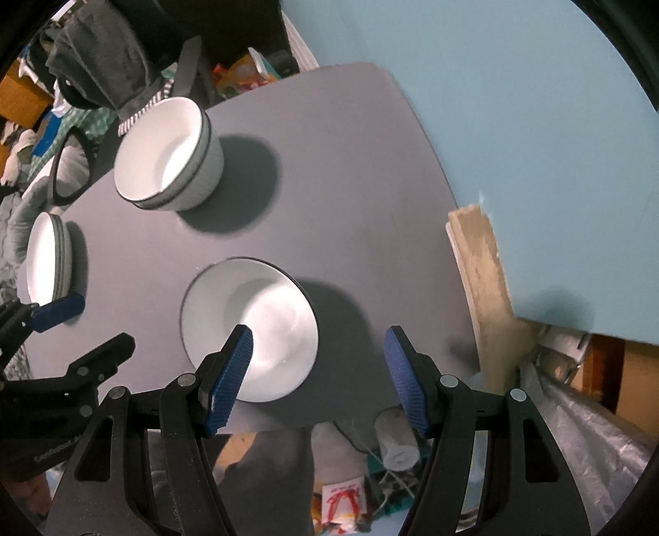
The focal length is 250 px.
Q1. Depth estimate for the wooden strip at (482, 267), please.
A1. 17.3 centimetres

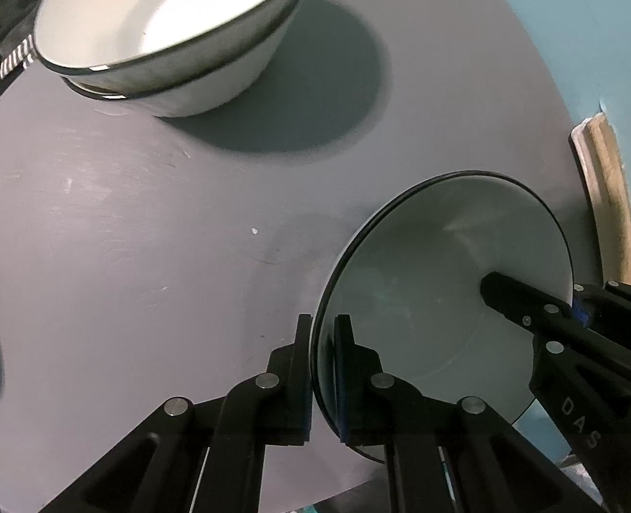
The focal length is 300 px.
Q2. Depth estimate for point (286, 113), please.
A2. 13.4 centimetres

